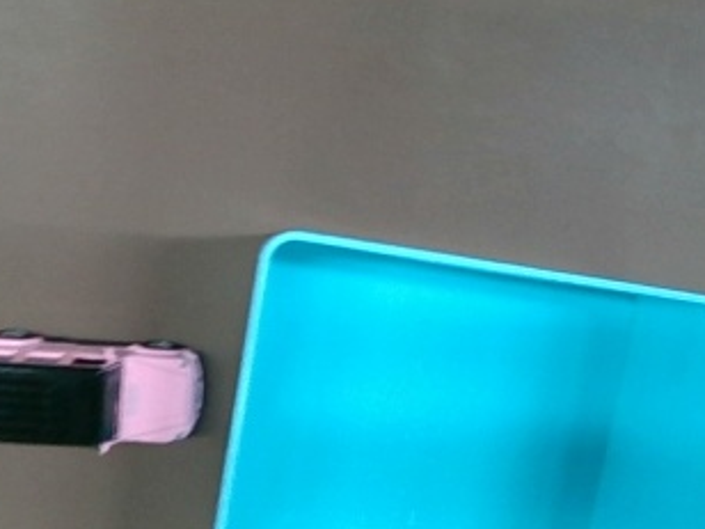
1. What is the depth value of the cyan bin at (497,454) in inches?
approx. 21.0 inches
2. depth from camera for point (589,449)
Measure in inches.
approx. 21.3 inches
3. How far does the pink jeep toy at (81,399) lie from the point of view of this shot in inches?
approx. 17.0 inches
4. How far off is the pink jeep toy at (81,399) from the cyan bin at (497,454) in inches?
approx. 9.6 inches
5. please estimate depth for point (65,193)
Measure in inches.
approx. 18.4 inches
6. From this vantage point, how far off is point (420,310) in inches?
approx. 20.2 inches
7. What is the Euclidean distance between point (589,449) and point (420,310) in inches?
approx. 5.2 inches
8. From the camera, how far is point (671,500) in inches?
approx. 18.7 inches
